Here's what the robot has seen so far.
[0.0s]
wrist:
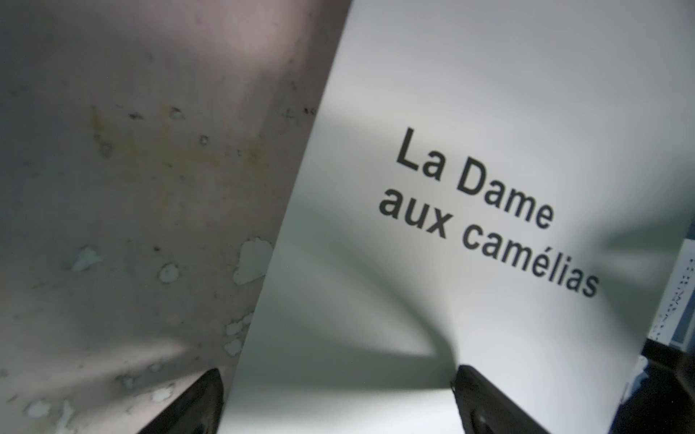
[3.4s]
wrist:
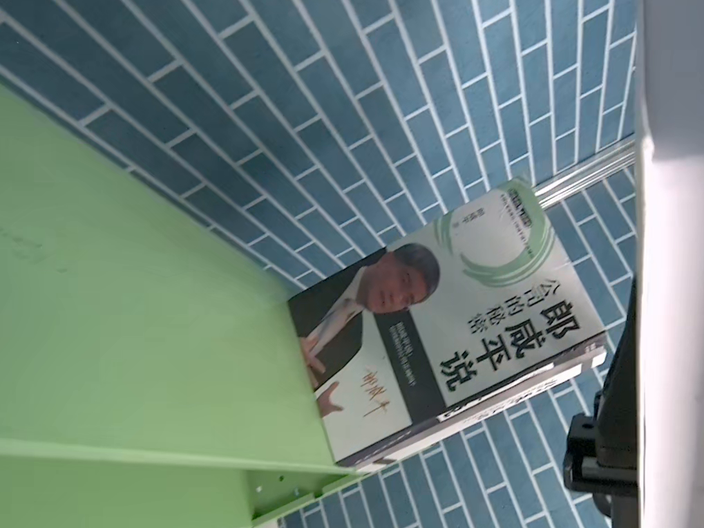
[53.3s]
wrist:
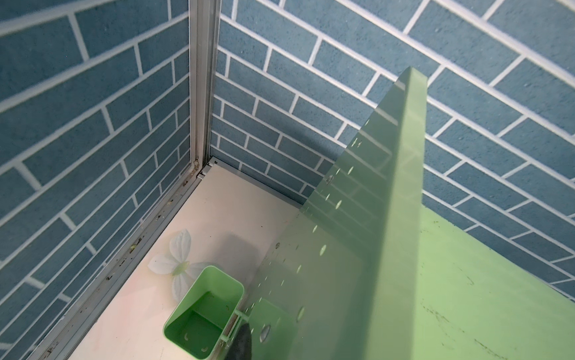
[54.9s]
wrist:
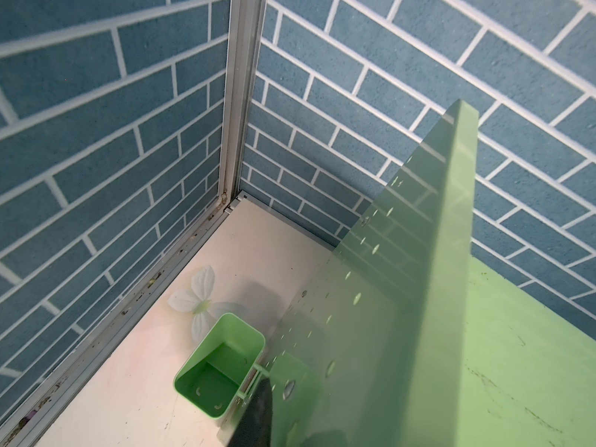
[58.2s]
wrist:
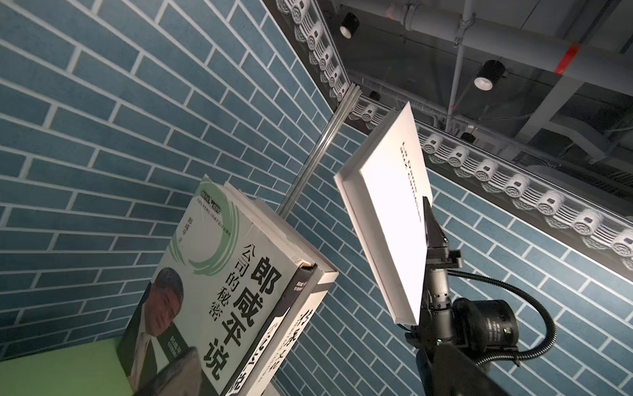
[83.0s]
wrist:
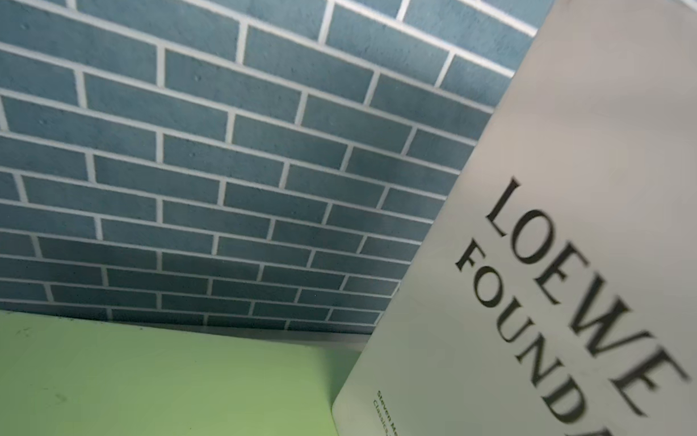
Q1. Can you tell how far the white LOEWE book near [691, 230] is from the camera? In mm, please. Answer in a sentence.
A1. I'd say 100 mm.

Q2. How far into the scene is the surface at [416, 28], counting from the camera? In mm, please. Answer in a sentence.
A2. It's roughly 371 mm from the lens.

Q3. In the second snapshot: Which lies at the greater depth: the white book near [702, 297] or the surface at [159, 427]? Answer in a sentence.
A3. The surface at [159, 427] is the farther one.

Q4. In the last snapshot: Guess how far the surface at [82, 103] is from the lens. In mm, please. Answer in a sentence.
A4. I'd say 391 mm.

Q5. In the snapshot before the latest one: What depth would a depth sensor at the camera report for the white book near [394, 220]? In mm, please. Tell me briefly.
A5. Looks like 246 mm.

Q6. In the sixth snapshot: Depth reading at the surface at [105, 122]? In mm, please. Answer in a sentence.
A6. It's roughly 404 mm from the lens.

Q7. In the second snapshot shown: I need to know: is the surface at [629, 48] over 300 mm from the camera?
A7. Yes.

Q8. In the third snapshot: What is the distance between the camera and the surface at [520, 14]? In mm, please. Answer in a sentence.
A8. It's roughly 259 mm from the lens.

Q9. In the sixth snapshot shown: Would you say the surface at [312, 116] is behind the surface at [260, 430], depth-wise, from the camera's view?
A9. Yes.

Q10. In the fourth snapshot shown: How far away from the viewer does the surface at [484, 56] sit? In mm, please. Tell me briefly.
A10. Maybe 282 mm.

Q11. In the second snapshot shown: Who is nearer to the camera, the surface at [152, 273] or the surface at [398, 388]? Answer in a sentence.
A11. The nearer one is the surface at [152, 273].

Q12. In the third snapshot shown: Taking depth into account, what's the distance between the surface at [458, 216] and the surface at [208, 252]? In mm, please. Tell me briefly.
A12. roughly 477 mm

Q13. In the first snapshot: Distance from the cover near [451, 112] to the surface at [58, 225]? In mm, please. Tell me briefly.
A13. Somewhere around 127 mm.

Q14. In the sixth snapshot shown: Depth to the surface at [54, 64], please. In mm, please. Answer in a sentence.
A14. It's roughly 369 mm from the lens.

